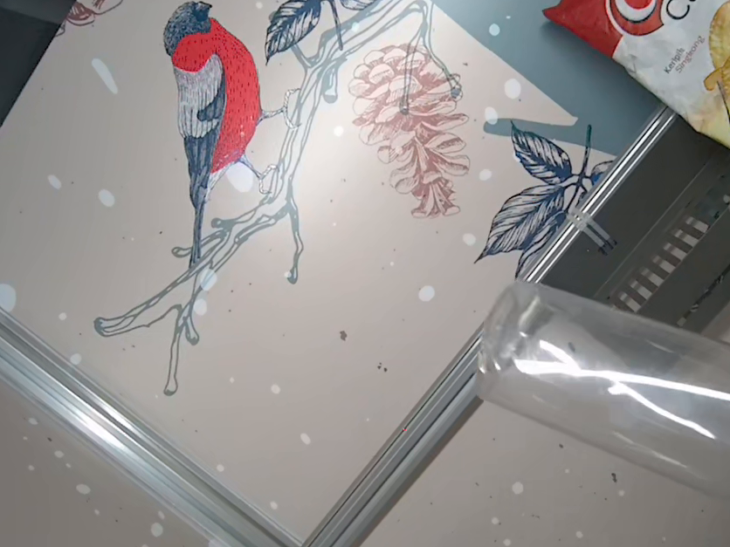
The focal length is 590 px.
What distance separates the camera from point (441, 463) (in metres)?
0.65

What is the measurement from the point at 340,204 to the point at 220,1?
22.1cm

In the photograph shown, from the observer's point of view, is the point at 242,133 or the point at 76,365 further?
the point at 76,365

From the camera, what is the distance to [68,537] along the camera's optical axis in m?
0.55

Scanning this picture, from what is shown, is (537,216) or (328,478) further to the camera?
(328,478)

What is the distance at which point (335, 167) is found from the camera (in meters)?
0.62

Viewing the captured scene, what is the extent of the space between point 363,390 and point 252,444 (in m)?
0.14

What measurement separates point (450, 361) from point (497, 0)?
34.4 centimetres

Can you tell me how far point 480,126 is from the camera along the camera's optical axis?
0.59m

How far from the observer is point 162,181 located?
2.099 feet

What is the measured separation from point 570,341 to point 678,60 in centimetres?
35.9

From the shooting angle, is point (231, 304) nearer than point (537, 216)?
No

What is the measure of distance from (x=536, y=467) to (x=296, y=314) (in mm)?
308

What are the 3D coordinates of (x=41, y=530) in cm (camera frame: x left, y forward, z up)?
(28.3, 53.9, -21.4)

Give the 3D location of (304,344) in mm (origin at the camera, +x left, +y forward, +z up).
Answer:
(63, 645, -72)

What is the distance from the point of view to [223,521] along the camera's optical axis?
0.65 meters

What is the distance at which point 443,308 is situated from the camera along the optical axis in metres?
0.62

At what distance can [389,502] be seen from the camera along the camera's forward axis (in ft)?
2.15

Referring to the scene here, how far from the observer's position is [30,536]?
1.739 feet

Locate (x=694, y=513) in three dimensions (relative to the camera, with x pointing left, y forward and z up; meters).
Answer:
(-0.365, 0.616, -0.248)

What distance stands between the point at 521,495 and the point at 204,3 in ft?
1.93
